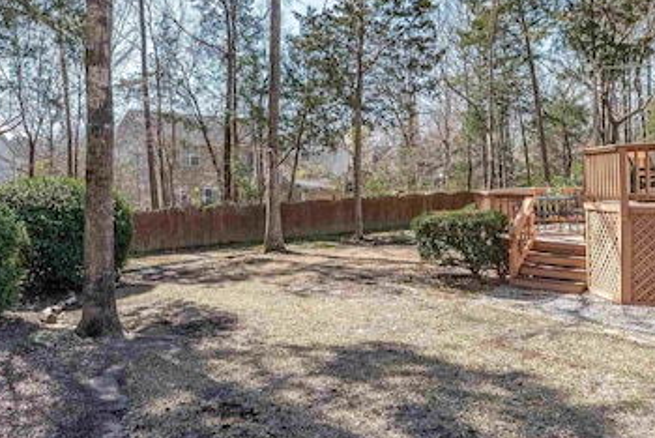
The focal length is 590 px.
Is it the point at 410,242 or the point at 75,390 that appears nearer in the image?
the point at 75,390

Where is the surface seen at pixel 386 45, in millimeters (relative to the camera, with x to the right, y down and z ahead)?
(1674, -5064, 17098)

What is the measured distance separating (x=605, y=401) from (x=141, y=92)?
17.3 m

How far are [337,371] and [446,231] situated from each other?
5.00 metres

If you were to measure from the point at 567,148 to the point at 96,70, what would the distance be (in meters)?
21.9

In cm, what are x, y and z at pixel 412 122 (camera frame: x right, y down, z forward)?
(330, -386, 2355)

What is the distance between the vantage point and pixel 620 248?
25.9 ft

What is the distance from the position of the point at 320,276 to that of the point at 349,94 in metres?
7.90

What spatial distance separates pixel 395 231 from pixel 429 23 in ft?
22.0

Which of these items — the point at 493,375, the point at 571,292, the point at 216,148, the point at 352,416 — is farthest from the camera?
the point at 216,148

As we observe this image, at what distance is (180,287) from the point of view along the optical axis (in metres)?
9.49

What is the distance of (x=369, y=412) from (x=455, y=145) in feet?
82.6

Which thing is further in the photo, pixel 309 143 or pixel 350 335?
pixel 309 143

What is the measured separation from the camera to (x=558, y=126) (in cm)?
2462

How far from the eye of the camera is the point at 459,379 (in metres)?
4.79

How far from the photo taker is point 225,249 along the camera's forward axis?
53.0 ft

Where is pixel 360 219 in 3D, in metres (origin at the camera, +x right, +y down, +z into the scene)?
(0.91, -0.01, 17.52)

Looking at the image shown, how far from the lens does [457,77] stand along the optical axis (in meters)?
23.3

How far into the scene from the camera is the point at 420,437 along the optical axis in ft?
12.0

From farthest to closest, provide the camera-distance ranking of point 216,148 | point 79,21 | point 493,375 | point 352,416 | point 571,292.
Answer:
point 216,148, point 79,21, point 571,292, point 493,375, point 352,416

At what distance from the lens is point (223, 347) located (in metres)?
5.65

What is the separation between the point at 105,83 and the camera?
5604 mm

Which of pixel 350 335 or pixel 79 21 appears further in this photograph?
pixel 79 21
